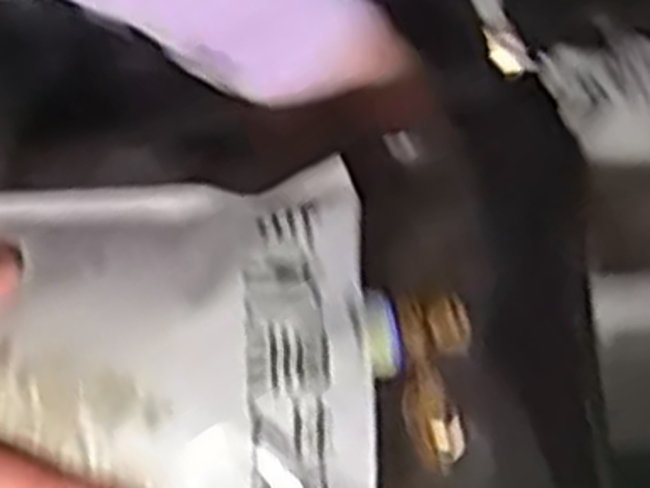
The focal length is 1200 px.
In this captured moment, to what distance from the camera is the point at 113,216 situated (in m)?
0.428

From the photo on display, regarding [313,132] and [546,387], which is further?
[313,132]

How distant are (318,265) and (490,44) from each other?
0.338 m

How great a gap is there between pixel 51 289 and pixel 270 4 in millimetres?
157

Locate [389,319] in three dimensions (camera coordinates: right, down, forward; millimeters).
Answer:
(22, 26, 416)

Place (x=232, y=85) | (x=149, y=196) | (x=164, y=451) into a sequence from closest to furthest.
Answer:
(x=164, y=451)
(x=149, y=196)
(x=232, y=85)

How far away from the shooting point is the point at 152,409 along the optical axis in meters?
0.390

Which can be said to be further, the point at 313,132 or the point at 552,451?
the point at 313,132

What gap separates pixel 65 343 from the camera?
39.7 centimetres

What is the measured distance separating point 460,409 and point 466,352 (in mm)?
20

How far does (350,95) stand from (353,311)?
12.7cm

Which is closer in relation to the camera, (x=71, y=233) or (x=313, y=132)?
(x=71, y=233)

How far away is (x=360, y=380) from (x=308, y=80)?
0.482 feet

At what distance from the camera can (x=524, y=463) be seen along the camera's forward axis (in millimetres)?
413

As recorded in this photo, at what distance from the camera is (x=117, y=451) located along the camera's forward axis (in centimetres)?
39.0

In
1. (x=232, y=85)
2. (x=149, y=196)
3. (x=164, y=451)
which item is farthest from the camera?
(x=232, y=85)

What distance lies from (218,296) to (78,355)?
0.050 m

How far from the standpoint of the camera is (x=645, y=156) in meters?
0.654

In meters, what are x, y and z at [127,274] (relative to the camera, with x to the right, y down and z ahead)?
(-0.068, 0.010, 0.410)

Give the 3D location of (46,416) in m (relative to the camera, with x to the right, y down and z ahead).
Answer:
(-0.092, 0.057, 0.390)

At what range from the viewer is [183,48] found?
496 millimetres

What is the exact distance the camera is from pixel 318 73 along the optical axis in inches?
19.59

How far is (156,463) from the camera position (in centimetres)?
39.1
